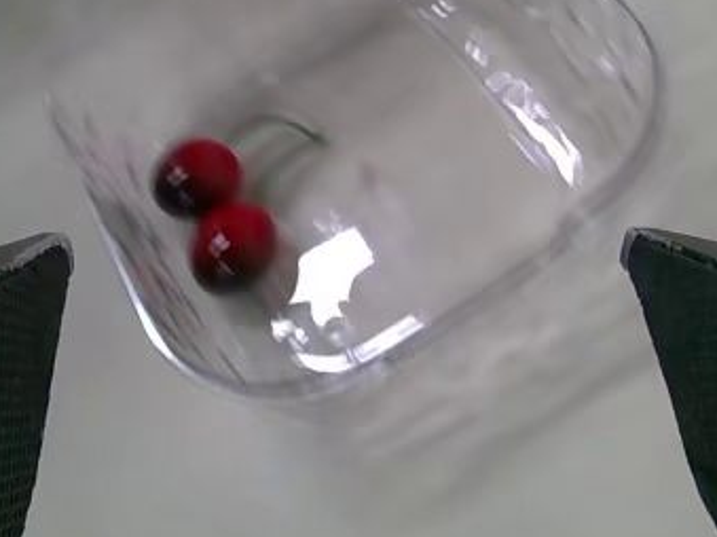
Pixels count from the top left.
camera-to-pixel (11,62) distance = 333 mm
pixel (405,157) depth = 290 mm
pixel (248,237) camera range = 260 mm
pixel (347,523)–pixel (405,157) distance = 121 mm
estimated 3D distance, pixel (434,461) to pixel (248,237) = 88 mm
